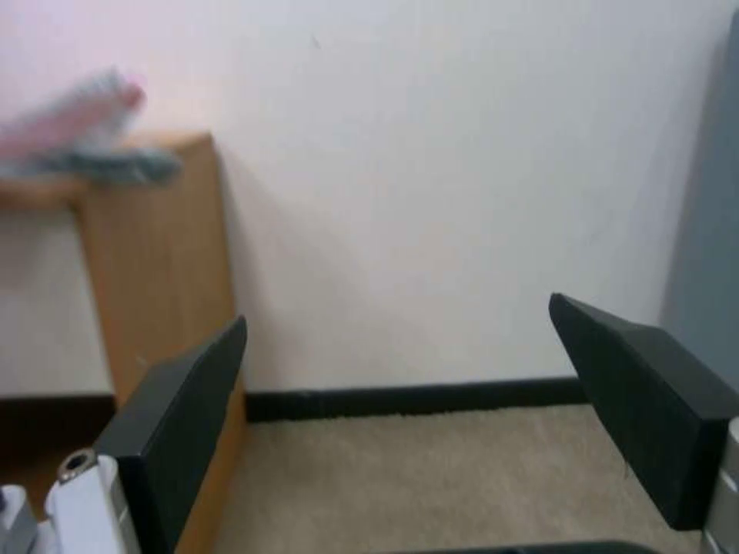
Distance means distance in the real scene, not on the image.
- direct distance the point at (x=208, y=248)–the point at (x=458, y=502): 52 cm
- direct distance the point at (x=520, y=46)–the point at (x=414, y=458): 56 cm
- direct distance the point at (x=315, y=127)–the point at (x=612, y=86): 50 cm
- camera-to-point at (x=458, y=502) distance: 62 cm
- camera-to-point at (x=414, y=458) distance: 70 cm
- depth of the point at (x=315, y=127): 63 cm
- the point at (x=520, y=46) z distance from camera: 60 cm
